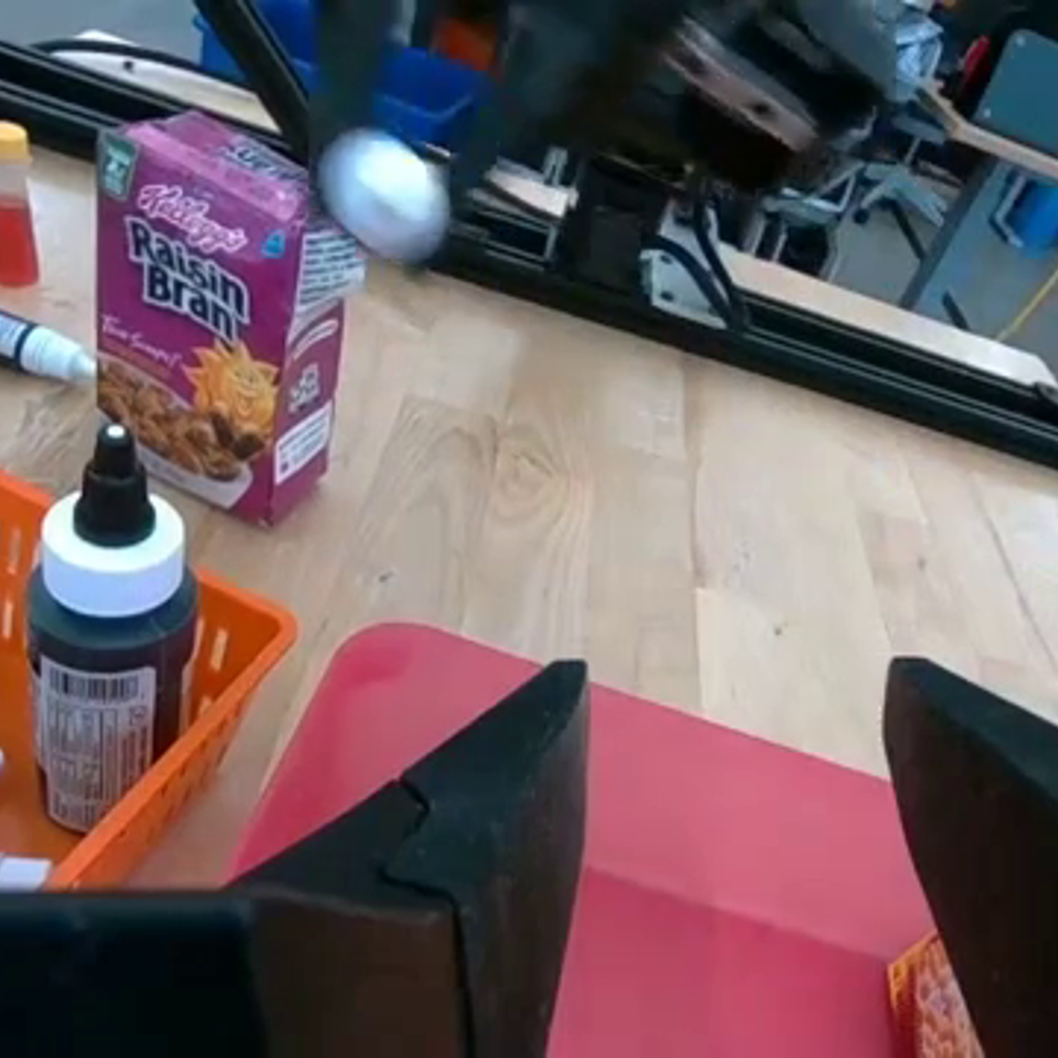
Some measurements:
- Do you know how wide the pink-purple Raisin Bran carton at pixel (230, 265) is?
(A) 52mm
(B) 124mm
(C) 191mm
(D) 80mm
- (D)
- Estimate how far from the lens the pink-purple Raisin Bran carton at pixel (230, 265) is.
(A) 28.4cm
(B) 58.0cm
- (A)
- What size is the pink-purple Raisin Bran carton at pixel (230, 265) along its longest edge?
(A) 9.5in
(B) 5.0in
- (B)
